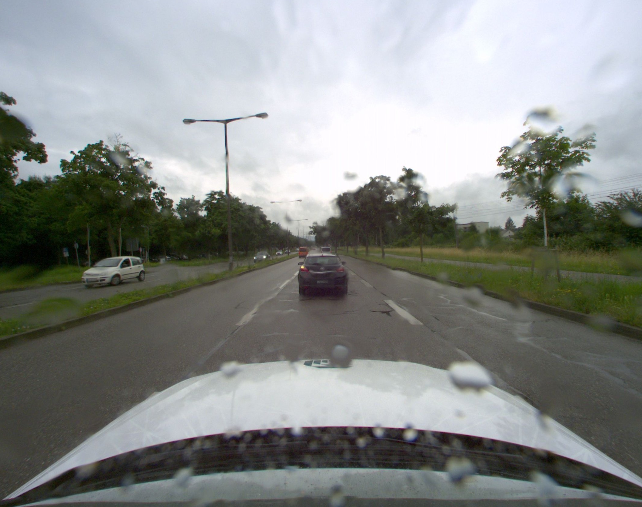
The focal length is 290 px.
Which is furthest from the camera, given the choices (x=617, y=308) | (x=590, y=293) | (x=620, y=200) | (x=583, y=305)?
(x=620, y=200)

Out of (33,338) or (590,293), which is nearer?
(33,338)

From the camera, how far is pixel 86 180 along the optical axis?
23.7 m

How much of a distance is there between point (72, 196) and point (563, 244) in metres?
42.2

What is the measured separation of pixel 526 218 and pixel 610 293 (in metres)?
27.6

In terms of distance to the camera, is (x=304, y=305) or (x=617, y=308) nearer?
(x=617, y=308)

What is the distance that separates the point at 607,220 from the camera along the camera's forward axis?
21.4 metres

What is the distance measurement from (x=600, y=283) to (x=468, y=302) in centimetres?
292

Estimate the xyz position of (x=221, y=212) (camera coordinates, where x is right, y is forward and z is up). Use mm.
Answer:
(-19602, 57801, 8015)

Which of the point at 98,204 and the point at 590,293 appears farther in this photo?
the point at 98,204

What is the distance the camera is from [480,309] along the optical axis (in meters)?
7.28

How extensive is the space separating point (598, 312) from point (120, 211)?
112ft

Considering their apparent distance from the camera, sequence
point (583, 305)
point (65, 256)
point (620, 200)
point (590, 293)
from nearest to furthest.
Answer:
1. point (583, 305)
2. point (590, 293)
3. point (620, 200)
4. point (65, 256)

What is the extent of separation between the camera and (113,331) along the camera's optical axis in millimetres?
5778

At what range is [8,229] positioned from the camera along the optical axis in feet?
132

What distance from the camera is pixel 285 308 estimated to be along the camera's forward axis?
7.89 m

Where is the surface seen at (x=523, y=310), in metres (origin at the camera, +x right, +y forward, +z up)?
(4.90, 7.11, -1.37)

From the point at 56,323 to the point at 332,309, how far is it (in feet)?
19.7

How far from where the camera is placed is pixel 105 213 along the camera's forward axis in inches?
989

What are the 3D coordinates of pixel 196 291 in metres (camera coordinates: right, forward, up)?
(-4.82, 11.48, -1.46)

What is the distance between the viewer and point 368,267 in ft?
81.5

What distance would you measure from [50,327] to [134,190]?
2357cm

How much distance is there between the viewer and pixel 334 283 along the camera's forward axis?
9134 millimetres
